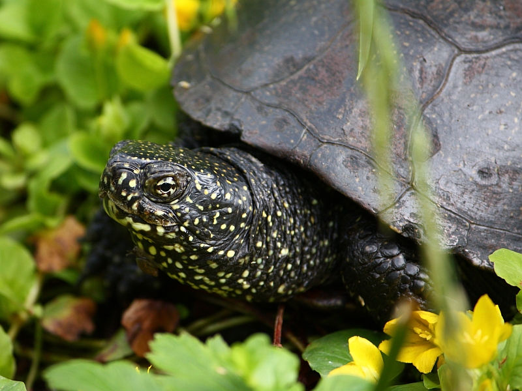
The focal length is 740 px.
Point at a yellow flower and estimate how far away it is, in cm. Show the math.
Position in the image: (474, 335)
Edges: (444, 355), (501, 316)
Apparent size = sqrt((501 - 444)^2 + (355 - 316)^2) = 69 px
Actual size: about 1.5 cm
Depth = focal length * actual size / apparent size = 740 * 1.5 / 69 = 16.1 cm
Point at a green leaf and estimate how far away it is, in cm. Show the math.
Position in the image: (336, 349)
Edges: (308, 362), (382, 333)
Apparent size = sqrt((382 - 308)^2 + (362 - 333)^2) = 79 px
Actual size: about 2.1 cm
Depth = focal length * actual size / apparent size = 740 * 2.1 / 79 = 19.7 cm
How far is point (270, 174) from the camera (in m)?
0.212
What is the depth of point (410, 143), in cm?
20.5
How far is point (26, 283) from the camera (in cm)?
23.5
